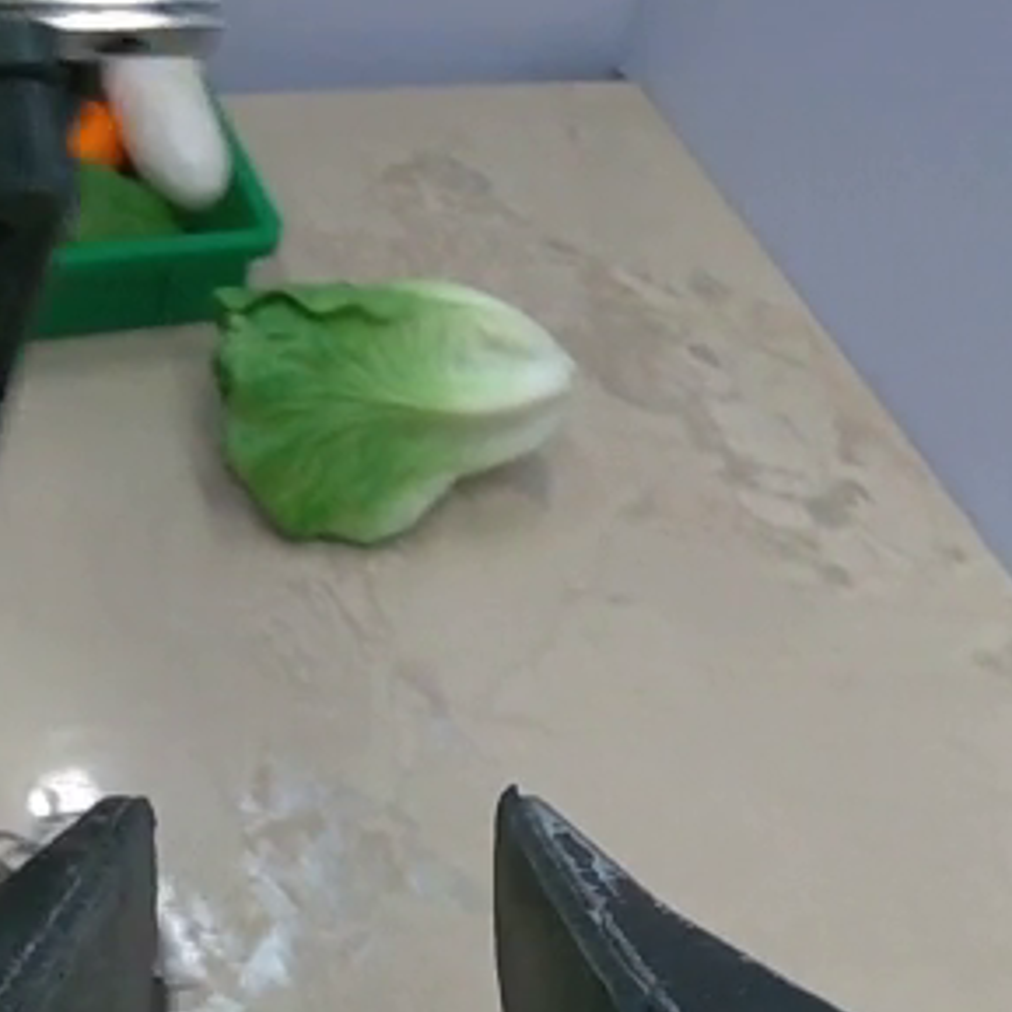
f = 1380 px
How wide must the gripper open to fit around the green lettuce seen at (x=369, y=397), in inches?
Somewhere near 4.5 inches.
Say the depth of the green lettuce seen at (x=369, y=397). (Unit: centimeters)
I'd say 63.3 centimeters.
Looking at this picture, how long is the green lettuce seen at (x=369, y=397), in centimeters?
Roughly 16.6 centimeters at its longest.
